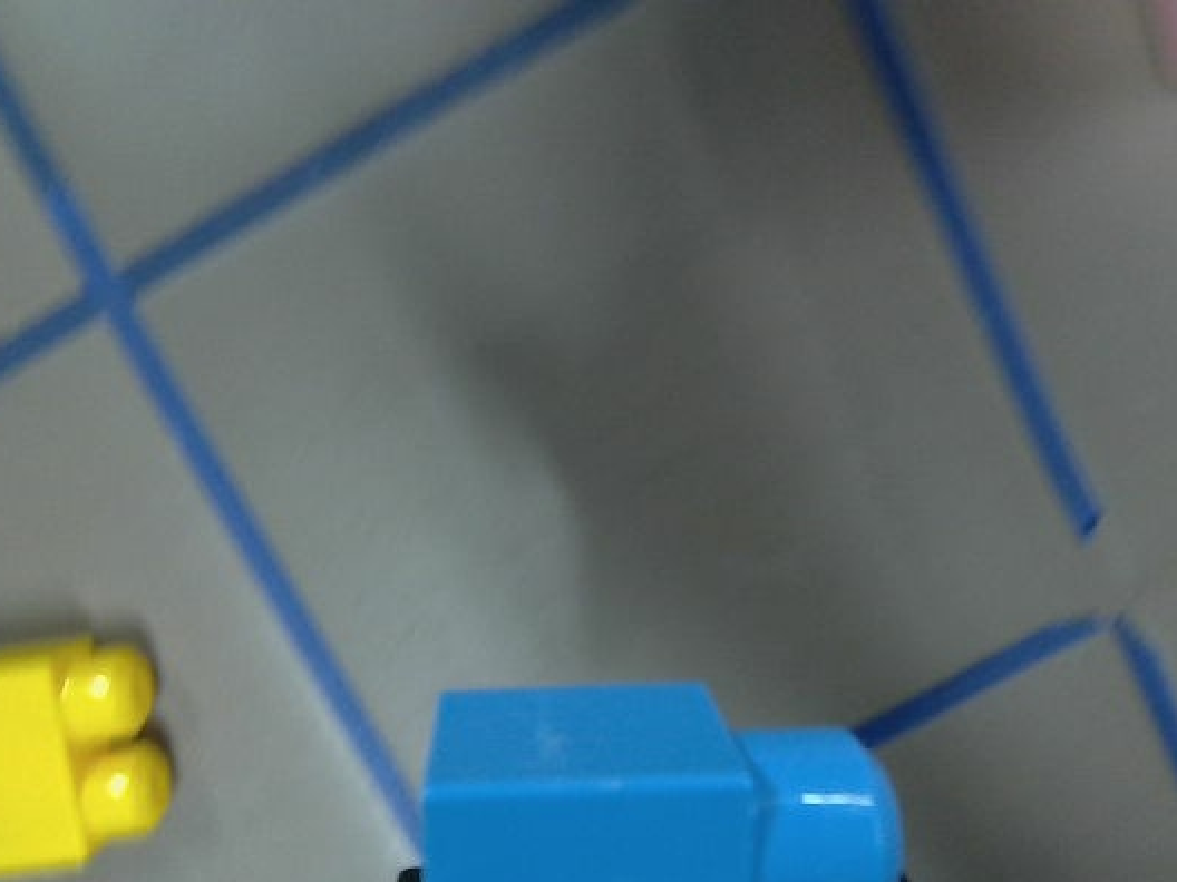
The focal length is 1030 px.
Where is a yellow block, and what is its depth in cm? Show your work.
Pixel: (47, 762)
Edge pixels: (33, 647), (74, 866)
Span in the image = √((74 - 33)² + (866 - 647)²) = 223 px
Physical span ≈ 7.0 cm
Depth = focal length × physical span / span in the image = 1030 × 7.0 / 223 = 32.3 cm
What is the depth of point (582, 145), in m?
0.32
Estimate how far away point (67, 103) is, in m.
0.31
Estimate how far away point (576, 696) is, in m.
0.14
